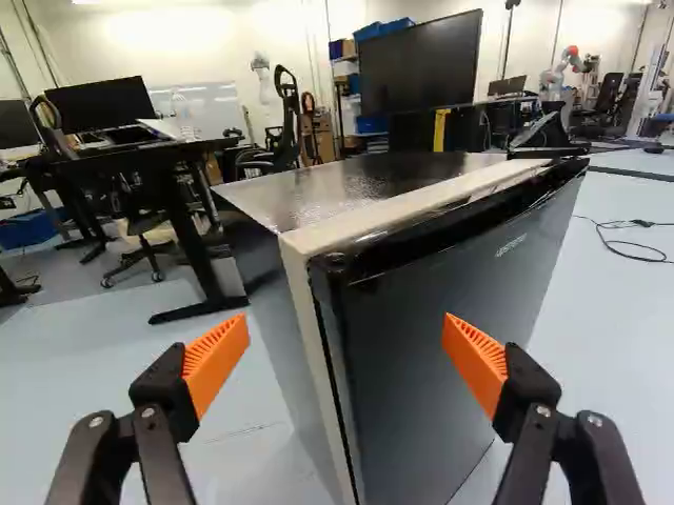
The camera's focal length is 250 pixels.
Question: Where along the depth axis is the spot at pixel (579, 341), counting from the camera?
A: 100.5 cm
B: 216.2 cm
Answer: A

Question: Tell me how far into the scene the spot at pixel (381, 389) sits, measured from the camera.
A: 48.5 cm
B: 24.0 cm
Answer: B

Question: what is distance between the spot at pixel (417, 134) and the spot at pixel (579, 341)
A: 368.2 cm
B: 130.1 cm
C: 218.9 cm
D: 77.3 cm
Answer: A

Question: Estimate depth: the spot at pixel (395, 487).
A: 4.9 cm
B: 35.7 cm
C: 9.4 cm
D: 18.4 cm
Answer: B

